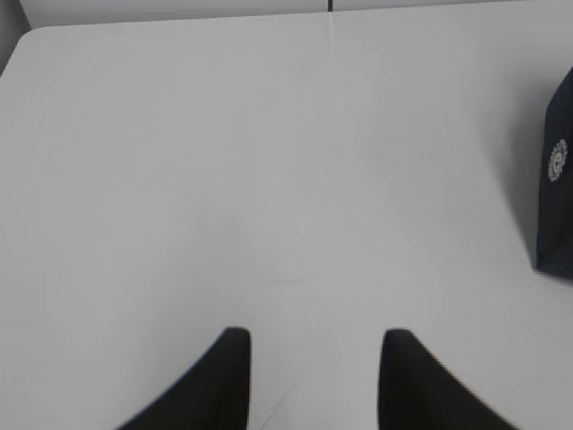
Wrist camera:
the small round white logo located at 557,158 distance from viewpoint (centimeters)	41
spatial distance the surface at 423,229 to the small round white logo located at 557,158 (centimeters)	12
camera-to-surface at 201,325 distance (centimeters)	39
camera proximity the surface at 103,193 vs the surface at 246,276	surface at 246,276
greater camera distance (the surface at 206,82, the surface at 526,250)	surface at 206,82
